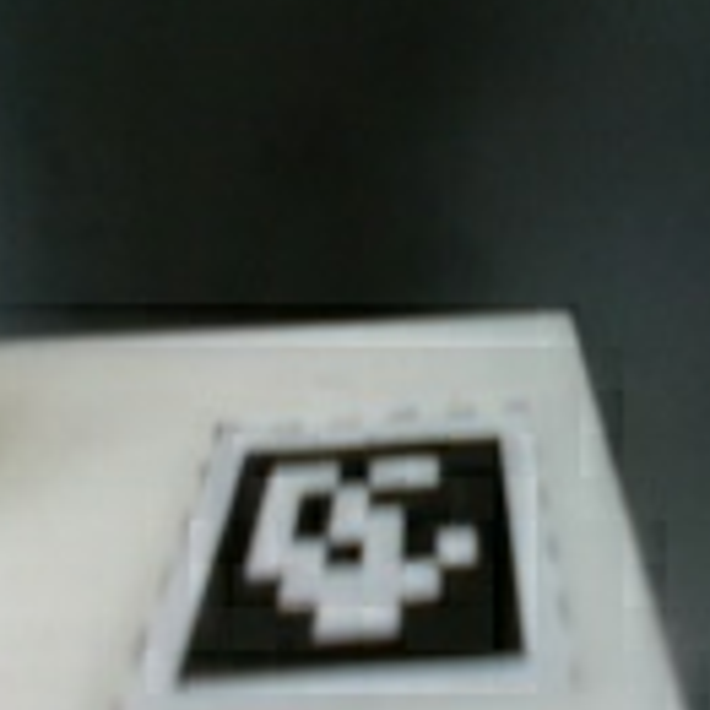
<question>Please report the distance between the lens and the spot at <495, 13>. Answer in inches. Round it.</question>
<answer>The camera is 5 in from the spot at <495, 13>.</answer>
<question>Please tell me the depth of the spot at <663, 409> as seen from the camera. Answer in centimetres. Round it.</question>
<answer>Close to 13 cm.</answer>
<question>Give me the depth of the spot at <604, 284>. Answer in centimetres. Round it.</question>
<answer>About 13 cm from the camera.</answer>
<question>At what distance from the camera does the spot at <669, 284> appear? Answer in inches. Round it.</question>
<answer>About 5 in from the camera.</answer>
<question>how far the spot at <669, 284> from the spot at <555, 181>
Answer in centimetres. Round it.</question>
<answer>Roughly 2 cm in a straight line.</answer>
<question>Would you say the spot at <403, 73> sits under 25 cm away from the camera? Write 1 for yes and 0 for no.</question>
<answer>1</answer>
